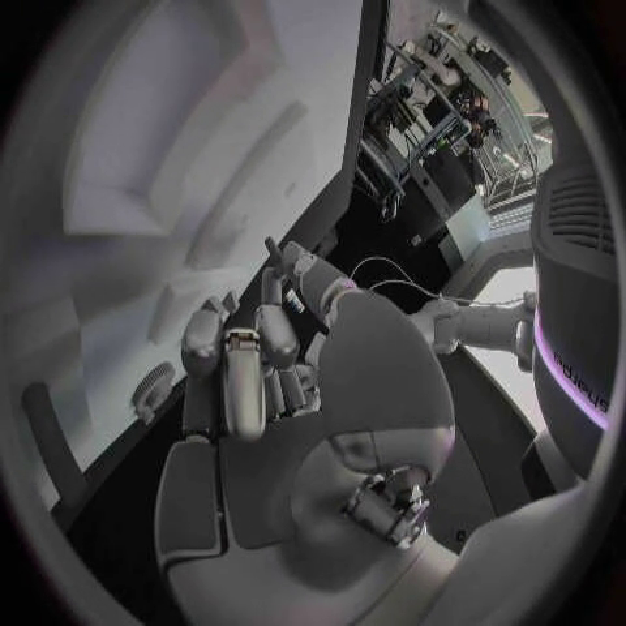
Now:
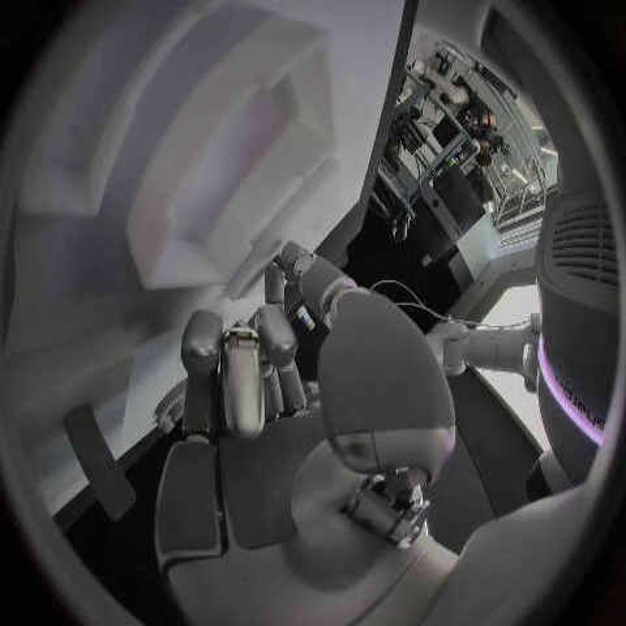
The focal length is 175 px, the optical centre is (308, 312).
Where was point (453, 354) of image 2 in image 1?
[444, 332]
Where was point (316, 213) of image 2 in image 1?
[288, 172]
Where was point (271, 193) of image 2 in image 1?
[225, 138]
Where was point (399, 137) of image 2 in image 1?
[388, 115]
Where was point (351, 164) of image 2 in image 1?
[326, 119]
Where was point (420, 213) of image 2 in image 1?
[410, 192]
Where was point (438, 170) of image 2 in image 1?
[428, 149]
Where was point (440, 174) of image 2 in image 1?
[430, 153]
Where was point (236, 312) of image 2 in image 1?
[207, 287]
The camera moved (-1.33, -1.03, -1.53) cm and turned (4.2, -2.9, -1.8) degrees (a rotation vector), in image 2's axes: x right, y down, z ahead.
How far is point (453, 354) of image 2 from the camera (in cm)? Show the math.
Same point in image 1: (444, 332)
Lens distortion: too large to triangulate
Estimated depth: about 36.2 cm
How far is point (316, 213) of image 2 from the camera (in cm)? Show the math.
Same point in image 1: (288, 172)
Lens distortion: too large to triangulate
Estimated depth: about 14.2 cm
